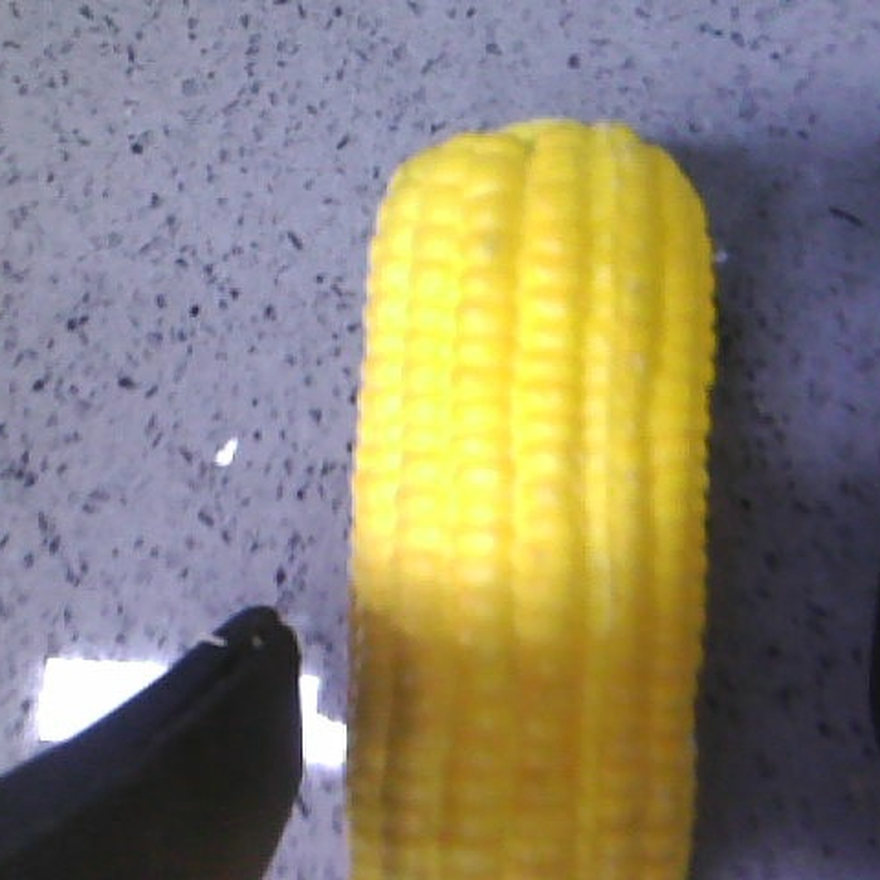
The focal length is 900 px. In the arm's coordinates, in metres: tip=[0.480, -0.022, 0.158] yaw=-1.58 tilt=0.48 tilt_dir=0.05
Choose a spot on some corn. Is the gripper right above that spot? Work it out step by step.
Corn: pixel (530, 475)
Where the gripper would land: (598, 666)
Error right in the picture ≈ -0.008 m
Error up in the picture ≈ 0.025 m
Picture right, in the arm's axes = (cos(yaw), sin(yaw)) = (cos(-1.58), sin(-1.58)) = (-0.009, -1.000)
Picture up, in the arm's axes = (-sin(yaw), cos(yaw)) = (1.000, -0.009)
Move = error right × picture right + error up × picture up = -0.008 × (-0.009, -1.000) + 0.025 × (1.000, -0.009) = (0.025, 0.008) m
Goal = tip + move = (0.480, -0.022) + (0.025, 0.008) = (0.505, -0.014) m
Length of the move = √(0.025² + 0.008²) = 0.026 m
Lined up (within 0.02 m)? 0.026 ≥ 0.02, so no
